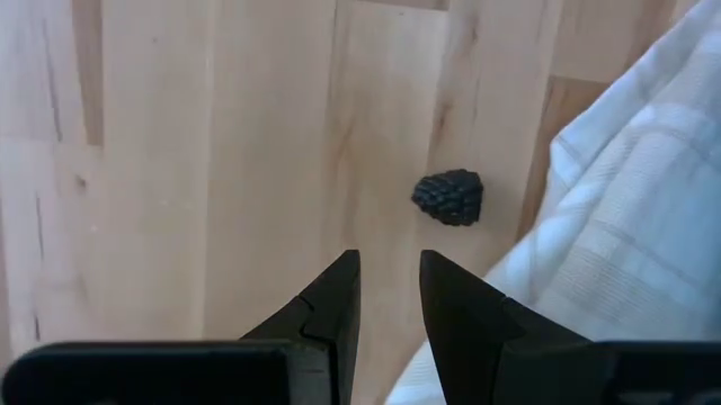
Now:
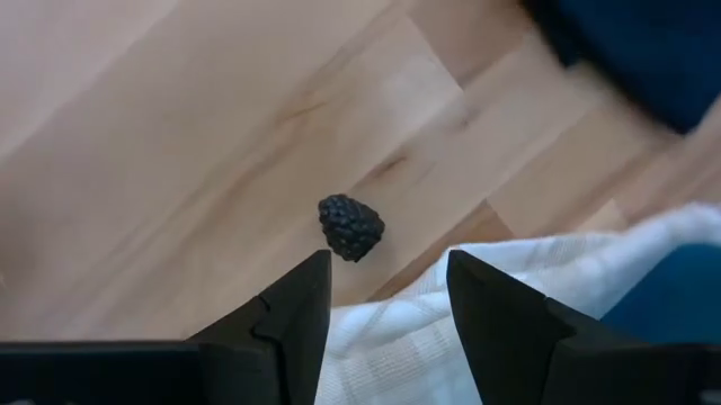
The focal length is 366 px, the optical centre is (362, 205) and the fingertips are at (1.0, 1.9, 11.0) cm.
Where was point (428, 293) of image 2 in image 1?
[564, 196]
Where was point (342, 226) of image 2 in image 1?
[442, 203]
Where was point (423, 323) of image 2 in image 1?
[579, 225]
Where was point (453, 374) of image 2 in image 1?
[648, 248]
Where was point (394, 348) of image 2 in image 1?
[571, 264]
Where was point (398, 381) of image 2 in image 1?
[596, 290]
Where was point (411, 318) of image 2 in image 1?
[565, 229]
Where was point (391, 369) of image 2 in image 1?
[582, 284]
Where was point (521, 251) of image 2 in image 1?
[625, 88]
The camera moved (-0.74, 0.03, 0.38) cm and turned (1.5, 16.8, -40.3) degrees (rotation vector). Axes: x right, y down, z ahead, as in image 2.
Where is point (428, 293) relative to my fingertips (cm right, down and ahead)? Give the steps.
Same point in image 1: (564, 196)
Lens distortion: small
Without the rotation = (564, 196) rotated by (-1.5, -16.8, 40.3) degrees = (409, 291)
Parallax in x = 409 - 428 = -19 px
Pixels from centre = 409 - 362 = 47 px
Depth = (focal length · move right - pixels from centre · move ahead) / parallax = (366 · (-0.74) - 47 · 0.38) / (-19) = (-270.84 - 17.86) / (-19) = -288.7 / (-19) = 15.2 cm
Right of the camera = (x - centre x) · depth / focal length = (428 - 362) · 15.2 / 366 = 2.7 cm
Down from the camera = (y - centre y) · depth / focal length = (293 - 205) · 15.2 / 366 = 3.7 cm
From the fingertips = (right, down, depth) - fingertips = (2.7, 3.7, 15.2) - (1.0, 1.9, 11.0) = (1.7, 1.8, 4.2) cm
Between the fingers? no
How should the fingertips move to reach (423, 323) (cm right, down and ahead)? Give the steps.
Same point in image 1: (579, 225)
Lens distortion: small
Without the rotation = (579, 225) rotated by (-1.5, -16.8, 40.3) degrees = (402, 320)
Parallax in x = 402 - 423 = -21 px
Pixels from centre = 402 - 362 = 40 px
Depth = (focal length · move right - pixels from centre · move ahead) / parallax = (366 · (-0.74) - 40 · 0.38) / (-21) = (-270.84 - 15.2) / (-21) = -286.04 / (-21) = 13.6 cm
Right of the camera = (x - centre x) · depth / focal length = (423 - 362) · 13.6 / 366 = 2.3 cm
Down from the camera = (y - centre y) · depth / focal length = (323 - 205) · 13.6 / 366 = 4.4 cm
From the fingertips = (right, down, depth) - fingertips = (2.3, 4.4, 13.6) - (1.0, 1.9, 11.0) = (1.3, 2.5, 2.6) cm
Between the fingers? no
